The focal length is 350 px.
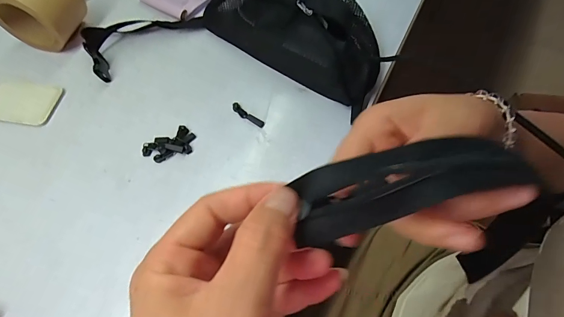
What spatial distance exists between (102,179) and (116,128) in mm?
76

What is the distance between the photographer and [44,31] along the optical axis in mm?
503

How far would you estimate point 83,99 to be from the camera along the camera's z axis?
49.5cm

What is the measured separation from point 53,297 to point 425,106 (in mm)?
413

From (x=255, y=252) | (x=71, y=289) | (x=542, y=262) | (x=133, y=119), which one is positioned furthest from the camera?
(x=133, y=119)

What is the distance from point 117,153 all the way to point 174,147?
3.02 inches

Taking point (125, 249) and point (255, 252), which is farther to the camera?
point (125, 249)

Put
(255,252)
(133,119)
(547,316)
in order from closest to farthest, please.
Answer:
(255,252)
(547,316)
(133,119)

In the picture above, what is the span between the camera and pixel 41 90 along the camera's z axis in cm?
50.6

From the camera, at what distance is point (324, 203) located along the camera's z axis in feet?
0.521

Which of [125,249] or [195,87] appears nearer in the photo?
[125,249]

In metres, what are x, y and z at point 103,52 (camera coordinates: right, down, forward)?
(-0.274, -0.163, 0.532)

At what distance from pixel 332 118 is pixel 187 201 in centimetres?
21.3

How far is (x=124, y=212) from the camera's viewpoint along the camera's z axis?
0.413 metres

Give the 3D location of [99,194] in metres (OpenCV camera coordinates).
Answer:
(-0.224, 0.045, 0.425)

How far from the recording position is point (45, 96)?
50.1 cm

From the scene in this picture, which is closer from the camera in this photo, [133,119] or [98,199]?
[98,199]

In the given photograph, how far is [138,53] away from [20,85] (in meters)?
0.178

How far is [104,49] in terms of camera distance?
0.540 m

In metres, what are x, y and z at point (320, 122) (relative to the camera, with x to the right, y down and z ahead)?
(0.051, -0.047, 0.458)

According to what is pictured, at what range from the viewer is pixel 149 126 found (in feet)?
1.523

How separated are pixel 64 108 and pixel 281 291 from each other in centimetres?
46.5

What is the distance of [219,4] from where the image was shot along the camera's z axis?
0.507 metres
